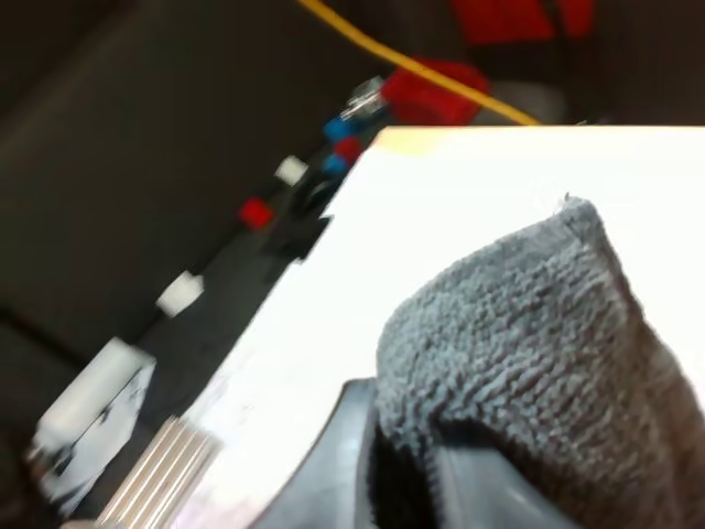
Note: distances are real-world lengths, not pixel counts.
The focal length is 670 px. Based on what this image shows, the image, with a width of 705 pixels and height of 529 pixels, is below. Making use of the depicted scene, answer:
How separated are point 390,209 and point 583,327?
2.204 ft

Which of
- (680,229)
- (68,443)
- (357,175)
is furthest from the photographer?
(68,443)

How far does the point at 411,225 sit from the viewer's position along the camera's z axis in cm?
73.0

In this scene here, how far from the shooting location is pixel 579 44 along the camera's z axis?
1.24 metres

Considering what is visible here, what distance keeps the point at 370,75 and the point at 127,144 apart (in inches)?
19.26

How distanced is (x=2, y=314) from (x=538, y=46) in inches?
42.68

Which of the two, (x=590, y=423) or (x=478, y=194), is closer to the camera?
(x=590, y=423)

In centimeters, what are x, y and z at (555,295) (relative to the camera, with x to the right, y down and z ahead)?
(2.8, 0.3, 9.5)

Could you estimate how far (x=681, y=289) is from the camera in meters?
0.54

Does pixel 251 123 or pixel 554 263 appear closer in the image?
pixel 554 263

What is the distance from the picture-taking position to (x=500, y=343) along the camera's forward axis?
0.306 feet

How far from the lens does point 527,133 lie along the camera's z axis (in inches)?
29.05

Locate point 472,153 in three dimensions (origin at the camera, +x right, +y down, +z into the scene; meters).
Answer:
(0.126, -0.137, 0.759)

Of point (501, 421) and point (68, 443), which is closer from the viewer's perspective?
point (501, 421)

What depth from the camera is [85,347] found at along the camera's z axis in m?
1.18

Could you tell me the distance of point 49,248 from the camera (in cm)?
108.8

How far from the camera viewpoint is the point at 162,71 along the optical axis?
109.9 cm

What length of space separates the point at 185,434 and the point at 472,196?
384 mm

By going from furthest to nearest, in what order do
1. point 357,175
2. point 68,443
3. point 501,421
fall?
point 68,443 → point 357,175 → point 501,421

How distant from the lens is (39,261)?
108.6 centimetres

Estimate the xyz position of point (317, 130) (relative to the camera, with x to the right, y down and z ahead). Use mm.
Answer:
(-82, -278, 1296)

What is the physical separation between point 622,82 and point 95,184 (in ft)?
3.04

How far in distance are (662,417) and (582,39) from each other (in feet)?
4.15
